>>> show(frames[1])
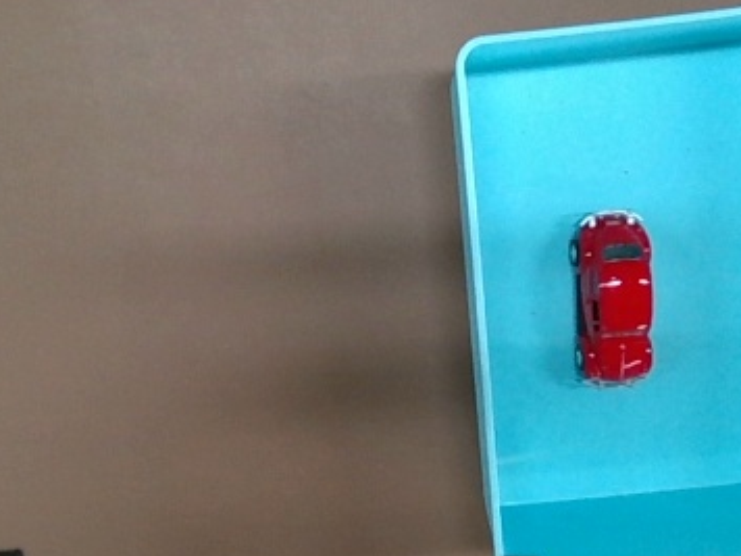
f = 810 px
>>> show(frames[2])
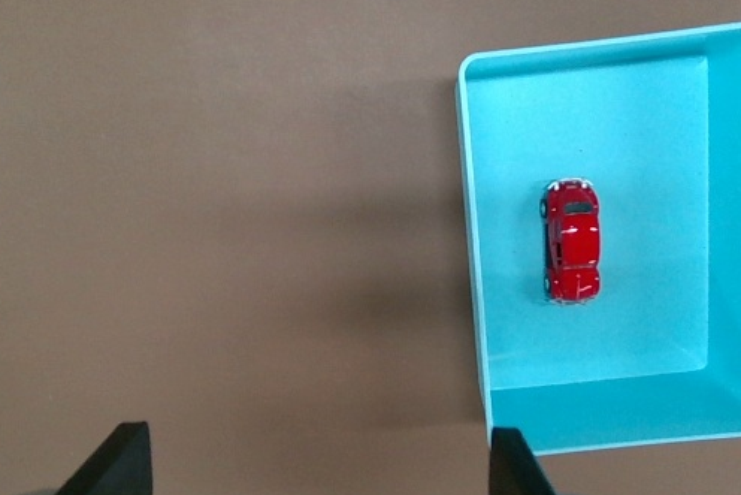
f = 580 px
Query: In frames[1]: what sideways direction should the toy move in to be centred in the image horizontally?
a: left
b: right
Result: a
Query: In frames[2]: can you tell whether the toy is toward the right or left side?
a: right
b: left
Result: a
